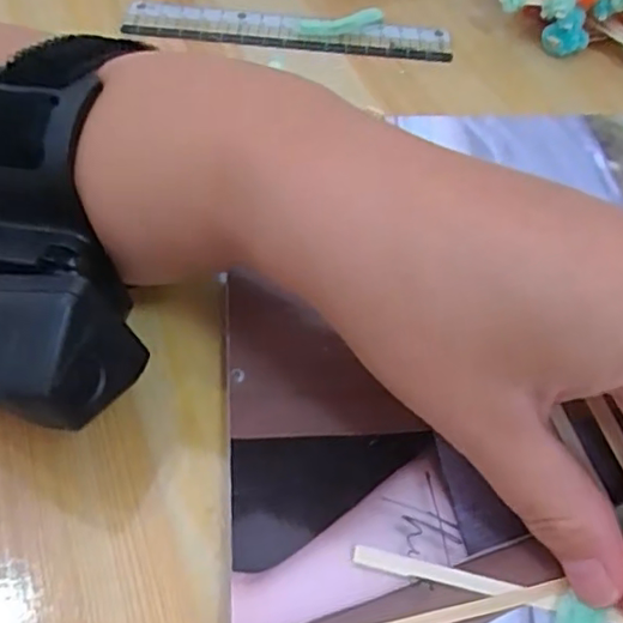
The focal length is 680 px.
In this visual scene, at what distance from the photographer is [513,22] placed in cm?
34.8

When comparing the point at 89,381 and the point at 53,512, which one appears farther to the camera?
the point at 53,512

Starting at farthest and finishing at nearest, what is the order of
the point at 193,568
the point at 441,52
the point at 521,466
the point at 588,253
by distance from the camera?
the point at 441,52 > the point at 193,568 > the point at 521,466 > the point at 588,253

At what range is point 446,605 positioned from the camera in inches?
6.70

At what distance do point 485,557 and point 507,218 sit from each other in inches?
3.60

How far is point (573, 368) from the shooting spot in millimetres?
140

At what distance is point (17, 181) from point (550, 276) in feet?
0.43

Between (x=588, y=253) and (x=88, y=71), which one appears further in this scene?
(x=88, y=71)

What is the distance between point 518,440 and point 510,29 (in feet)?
0.88

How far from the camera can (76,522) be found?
0.617 ft

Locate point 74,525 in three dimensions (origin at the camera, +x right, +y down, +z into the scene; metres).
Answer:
(-0.062, 0.056, 0.188)

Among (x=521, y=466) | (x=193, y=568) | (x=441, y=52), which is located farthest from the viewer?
(x=441, y=52)

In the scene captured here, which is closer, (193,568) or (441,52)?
(193,568)

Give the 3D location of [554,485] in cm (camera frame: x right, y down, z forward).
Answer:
(5.7, 4.1, 15.9)

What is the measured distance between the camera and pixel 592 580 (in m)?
0.17

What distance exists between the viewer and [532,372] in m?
0.14

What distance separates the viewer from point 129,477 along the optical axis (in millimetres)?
196

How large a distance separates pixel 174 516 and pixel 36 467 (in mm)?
42

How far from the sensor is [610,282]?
134mm

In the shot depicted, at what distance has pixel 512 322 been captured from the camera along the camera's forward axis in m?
0.14

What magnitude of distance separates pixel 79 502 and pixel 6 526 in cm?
1.8

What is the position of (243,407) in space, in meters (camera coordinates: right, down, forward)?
(-0.019, 0.028, 0.200)

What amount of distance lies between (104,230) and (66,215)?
0.01 meters
